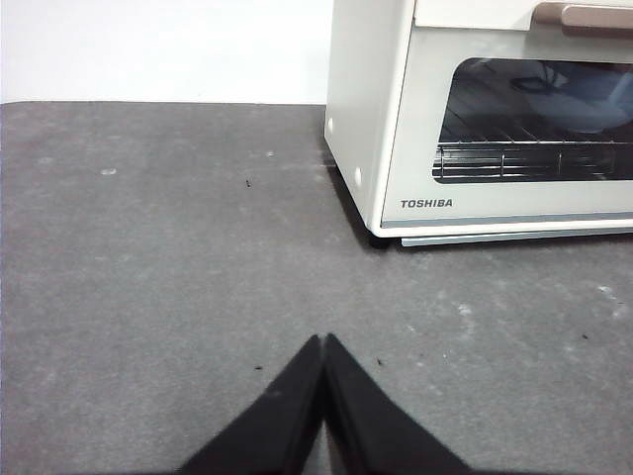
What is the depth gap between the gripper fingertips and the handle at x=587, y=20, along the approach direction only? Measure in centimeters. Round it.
18

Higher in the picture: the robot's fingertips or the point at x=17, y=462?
the robot's fingertips

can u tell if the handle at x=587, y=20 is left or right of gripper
right

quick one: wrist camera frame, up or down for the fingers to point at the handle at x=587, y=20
up

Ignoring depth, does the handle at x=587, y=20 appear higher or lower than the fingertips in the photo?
higher

